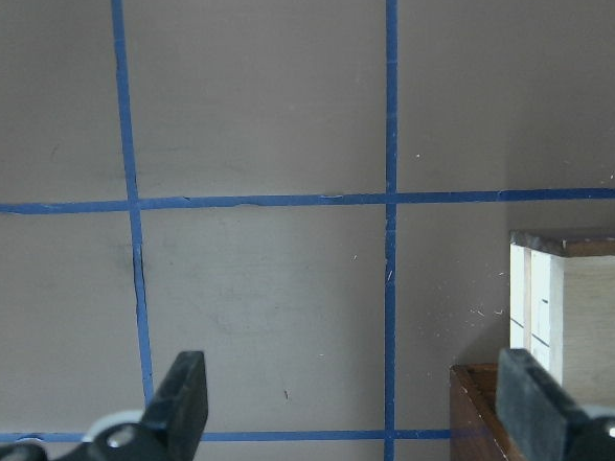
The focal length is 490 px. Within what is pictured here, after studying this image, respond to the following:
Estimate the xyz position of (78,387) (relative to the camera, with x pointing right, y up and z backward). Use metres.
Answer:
(-0.227, -0.156, -0.487)

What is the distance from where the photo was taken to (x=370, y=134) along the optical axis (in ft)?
1.449

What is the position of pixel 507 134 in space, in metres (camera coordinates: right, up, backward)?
(0.180, 0.087, -0.438)

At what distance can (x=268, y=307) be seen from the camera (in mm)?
469

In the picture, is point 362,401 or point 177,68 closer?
point 177,68

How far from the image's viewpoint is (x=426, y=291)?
0.461 m

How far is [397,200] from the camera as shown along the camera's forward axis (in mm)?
450

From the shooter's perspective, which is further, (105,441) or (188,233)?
(188,233)

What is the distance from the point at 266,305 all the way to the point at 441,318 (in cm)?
16.8

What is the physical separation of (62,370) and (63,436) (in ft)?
0.233

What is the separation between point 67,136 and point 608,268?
1.494 feet

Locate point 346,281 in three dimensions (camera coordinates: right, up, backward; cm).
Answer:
(3.7, -4.9, -46.2)

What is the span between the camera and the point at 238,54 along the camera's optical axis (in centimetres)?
43.5

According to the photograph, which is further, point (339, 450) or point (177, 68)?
point (339, 450)

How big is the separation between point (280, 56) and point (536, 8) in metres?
0.225

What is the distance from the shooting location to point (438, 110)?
0.437 metres

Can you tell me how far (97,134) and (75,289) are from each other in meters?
0.149

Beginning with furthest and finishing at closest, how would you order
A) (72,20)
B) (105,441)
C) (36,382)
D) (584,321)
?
1. (36,382)
2. (72,20)
3. (584,321)
4. (105,441)

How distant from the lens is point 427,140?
1.446ft

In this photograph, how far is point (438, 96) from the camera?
43.5 cm

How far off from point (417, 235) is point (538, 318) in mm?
163

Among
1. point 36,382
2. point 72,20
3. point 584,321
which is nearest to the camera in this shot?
point 584,321

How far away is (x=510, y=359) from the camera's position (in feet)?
0.432
